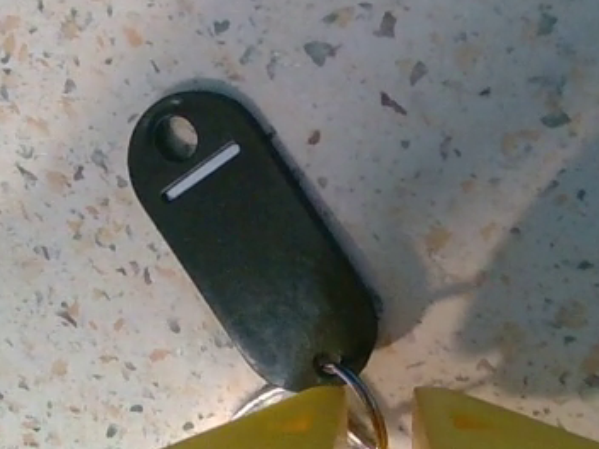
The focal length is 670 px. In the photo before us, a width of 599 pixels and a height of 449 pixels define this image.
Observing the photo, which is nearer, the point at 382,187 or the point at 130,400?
the point at 382,187

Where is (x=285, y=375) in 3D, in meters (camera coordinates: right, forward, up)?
(-0.002, 0.104, -0.023)

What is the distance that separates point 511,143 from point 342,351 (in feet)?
0.128

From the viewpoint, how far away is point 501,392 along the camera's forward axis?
9.3 centimetres

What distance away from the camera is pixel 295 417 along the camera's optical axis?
0.083 meters

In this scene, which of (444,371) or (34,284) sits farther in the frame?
(34,284)

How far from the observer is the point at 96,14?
0.324 feet

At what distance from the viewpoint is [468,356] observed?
9.3 cm

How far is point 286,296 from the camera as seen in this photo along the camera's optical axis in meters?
0.099

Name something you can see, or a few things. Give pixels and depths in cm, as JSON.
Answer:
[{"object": "keys", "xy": [252, 244], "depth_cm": 9.8}]

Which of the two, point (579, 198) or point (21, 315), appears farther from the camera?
point (21, 315)

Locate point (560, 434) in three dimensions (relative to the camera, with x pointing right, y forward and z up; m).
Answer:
(0.029, 0.074, -0.024)

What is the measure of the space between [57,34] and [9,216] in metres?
0.033

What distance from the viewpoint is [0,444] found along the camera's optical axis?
0.447 ft

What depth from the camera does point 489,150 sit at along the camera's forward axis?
8.3cm

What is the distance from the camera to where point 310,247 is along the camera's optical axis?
95 mm

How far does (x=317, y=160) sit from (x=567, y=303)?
0.039 metres

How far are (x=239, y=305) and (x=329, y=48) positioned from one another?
4.1cm
